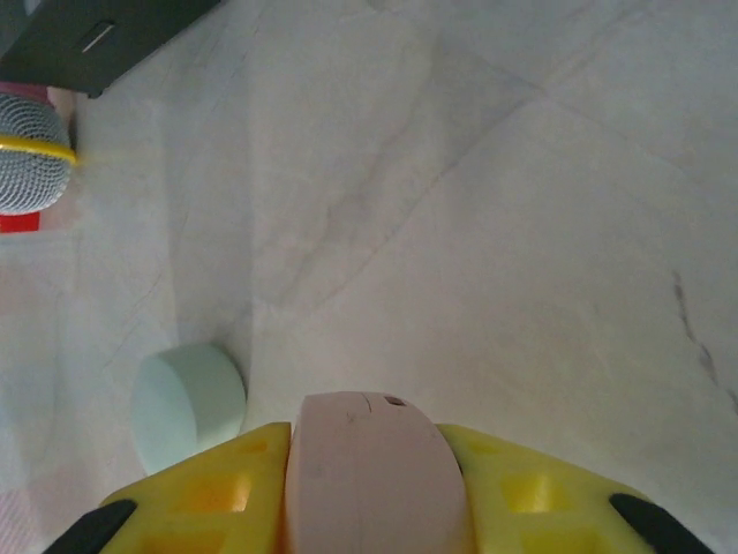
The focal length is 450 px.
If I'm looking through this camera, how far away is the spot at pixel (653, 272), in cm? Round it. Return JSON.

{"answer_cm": 8}

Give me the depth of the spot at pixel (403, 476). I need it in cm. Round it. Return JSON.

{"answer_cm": 7}

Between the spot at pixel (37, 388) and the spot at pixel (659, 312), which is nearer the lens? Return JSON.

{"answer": "spot at pixel (659, 312)"}

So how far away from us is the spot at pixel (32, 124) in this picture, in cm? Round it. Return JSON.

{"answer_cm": 19}

